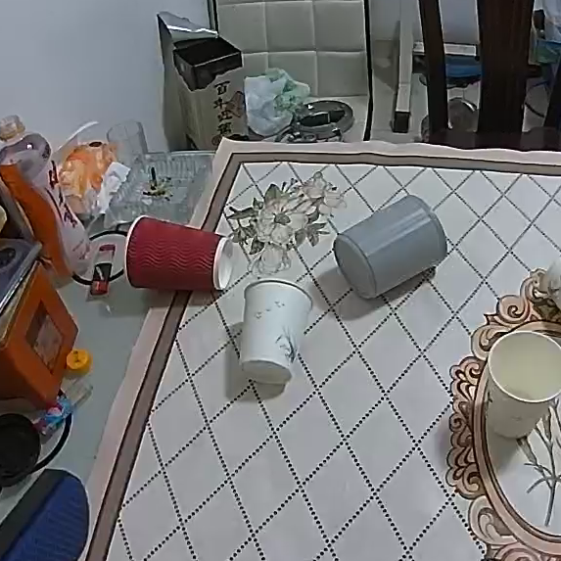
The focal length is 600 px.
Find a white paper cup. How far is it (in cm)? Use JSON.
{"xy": [276, 306], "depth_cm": 59.7}
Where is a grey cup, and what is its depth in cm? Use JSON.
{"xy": [401, 240], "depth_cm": 63.5}
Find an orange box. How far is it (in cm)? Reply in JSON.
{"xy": [21, 359], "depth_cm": 54.6}
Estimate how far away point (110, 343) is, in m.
0.665
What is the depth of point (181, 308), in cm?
68.6
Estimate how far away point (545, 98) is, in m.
1.872
